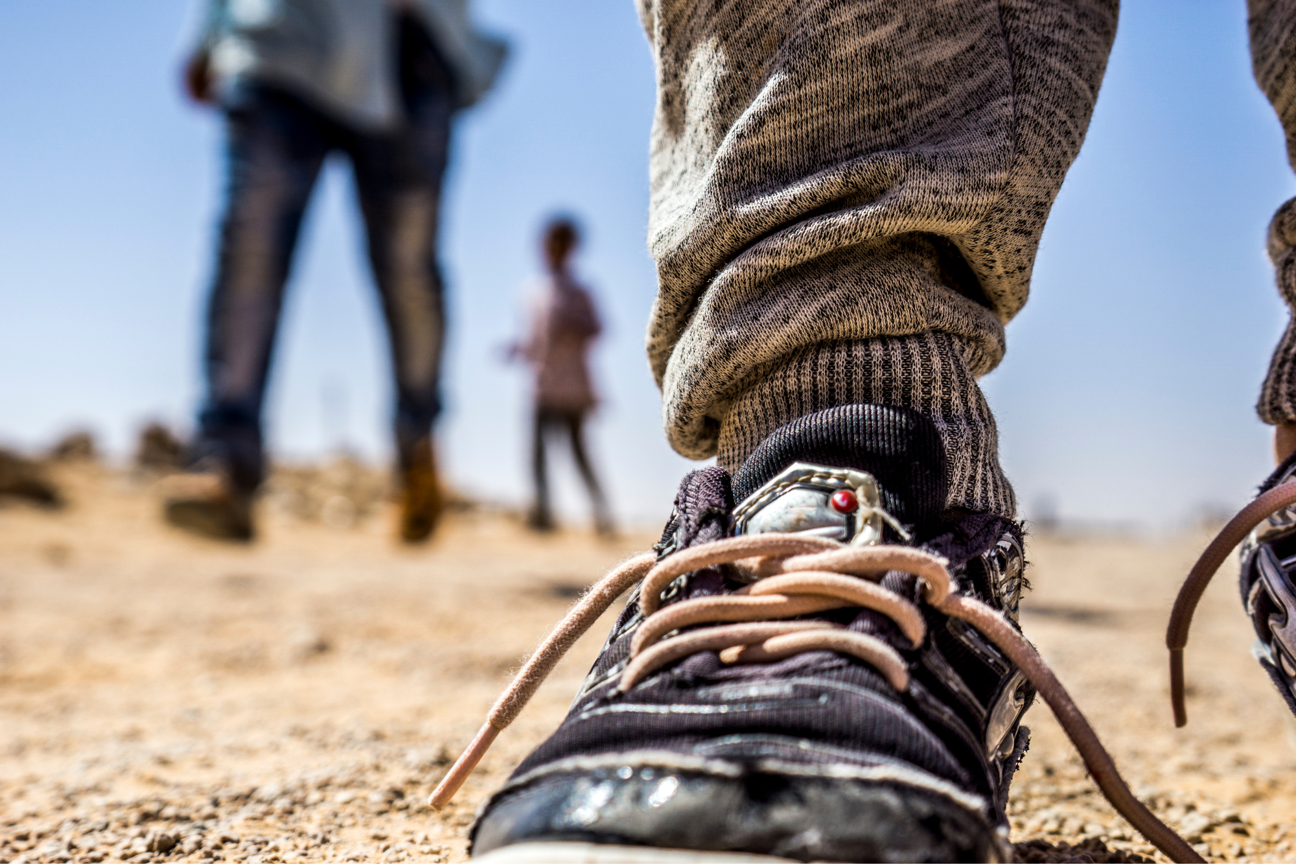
In the real world, how long is the worn sneaker toe cap at pixel (741, 817)? Roughly is fine. -> 0.09m.
How much jaw opening does the dark sneaker at pixel (802, 689) require? Roughly is fine. -> 0.09m.
The dark sneaker at pixel (802, 689) or the metal ornament on shoe at pixel (818, 506), farther from camera? -> The metal ornament on shoe.
How far is the worn sneaker toe cap at pixel (741, 817) from me, looking through this camera? Roughly is fine. -> 0.24m.
Tell me the distance from the viewpoint to the knit pant cuff at pixel (891, 384). Roughly is fine. -> 0.33m.
